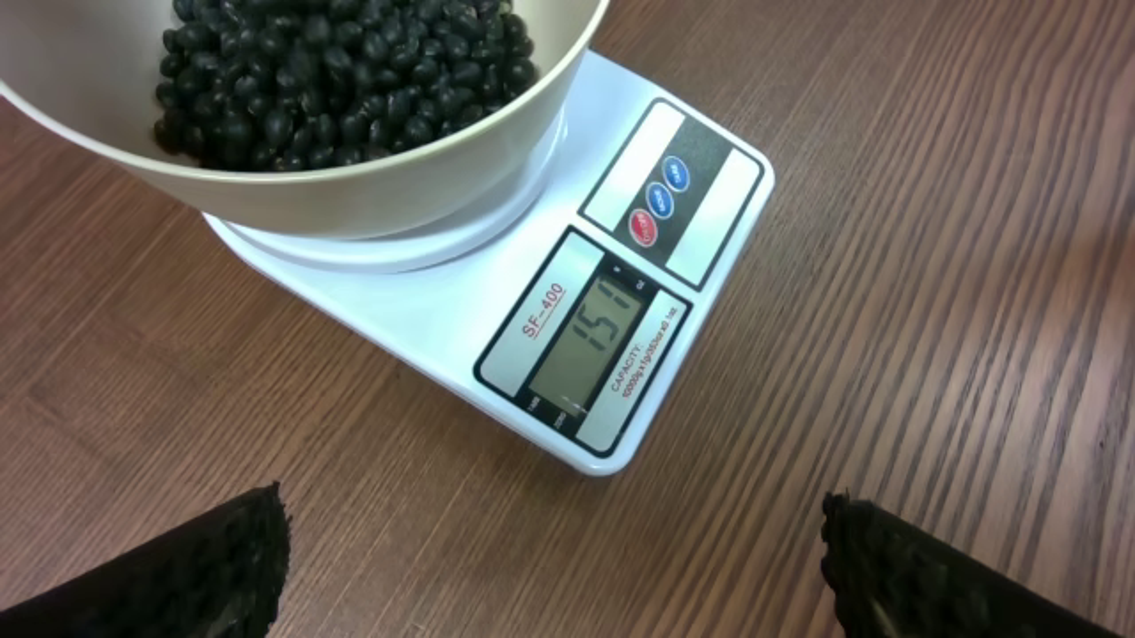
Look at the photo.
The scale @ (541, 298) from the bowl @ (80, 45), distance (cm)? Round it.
roughly 16 centimeters
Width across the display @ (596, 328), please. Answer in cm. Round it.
roughly 2 centimeters
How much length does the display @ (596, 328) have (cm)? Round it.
roughly 5 centimeters
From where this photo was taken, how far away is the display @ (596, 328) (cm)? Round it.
roughly 21 centimeters
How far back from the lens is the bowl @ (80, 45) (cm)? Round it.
roughly 17 centimeters
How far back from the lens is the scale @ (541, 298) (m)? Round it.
roughly 0.21 meters
